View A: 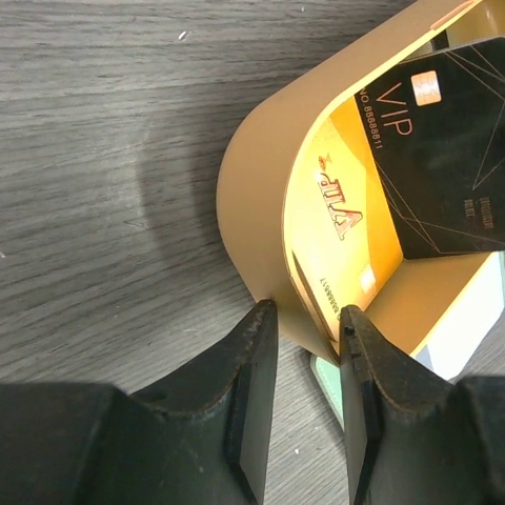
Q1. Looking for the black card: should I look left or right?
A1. Right

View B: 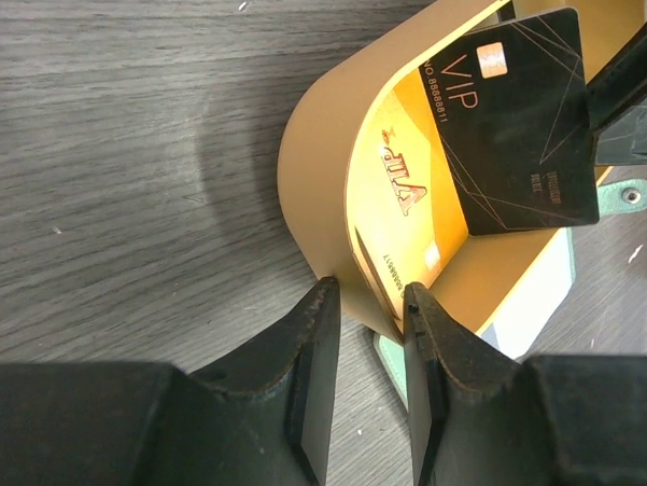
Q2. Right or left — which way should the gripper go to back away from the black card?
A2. Left

